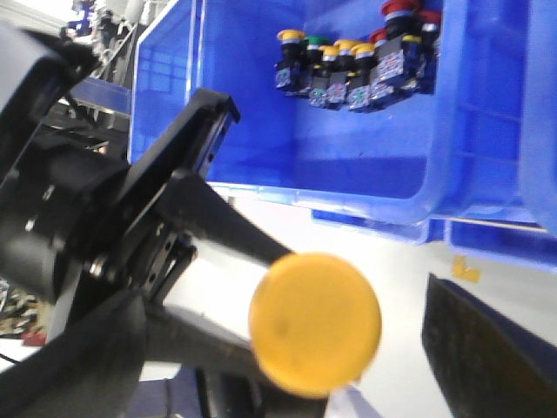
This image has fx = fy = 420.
The spot at (110, 202) lies at roughly 0.169m from the camera.
From the camera's viewpoint, the farther of the spot at (183, 185) and the spot at (203, 173) is the spot at (203, 173).
When the spot at (490, 320) and the spot at (341, 159) are compared by camera distance, the farther is the spot at (341, 159).
